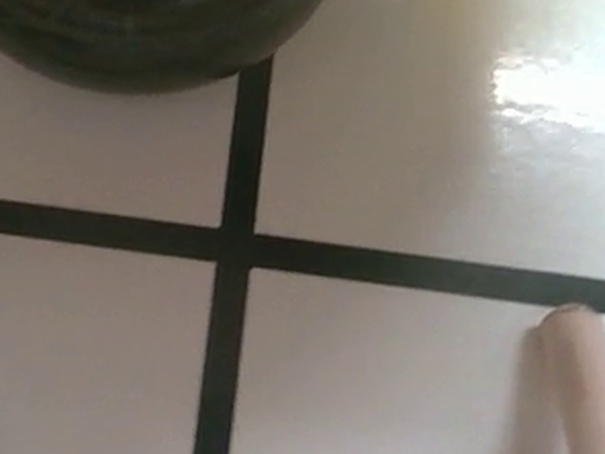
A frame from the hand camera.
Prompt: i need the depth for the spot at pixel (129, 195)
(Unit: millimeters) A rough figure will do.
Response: 90 mm

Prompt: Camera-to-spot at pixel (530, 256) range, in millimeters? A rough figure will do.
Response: 96 mm

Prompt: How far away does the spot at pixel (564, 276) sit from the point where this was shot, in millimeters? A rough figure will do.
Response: 96 mm

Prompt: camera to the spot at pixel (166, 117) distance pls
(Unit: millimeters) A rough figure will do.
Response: 93 mm

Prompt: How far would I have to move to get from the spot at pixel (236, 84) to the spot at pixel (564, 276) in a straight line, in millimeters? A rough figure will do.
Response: 43 mm

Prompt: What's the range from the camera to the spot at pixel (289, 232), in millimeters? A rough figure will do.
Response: 92 mm

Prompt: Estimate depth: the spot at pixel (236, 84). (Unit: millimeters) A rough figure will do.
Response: 95 mm

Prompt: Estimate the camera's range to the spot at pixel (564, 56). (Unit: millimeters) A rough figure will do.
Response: 104 mm

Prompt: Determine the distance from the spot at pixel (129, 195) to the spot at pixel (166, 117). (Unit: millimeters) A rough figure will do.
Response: 10 mm

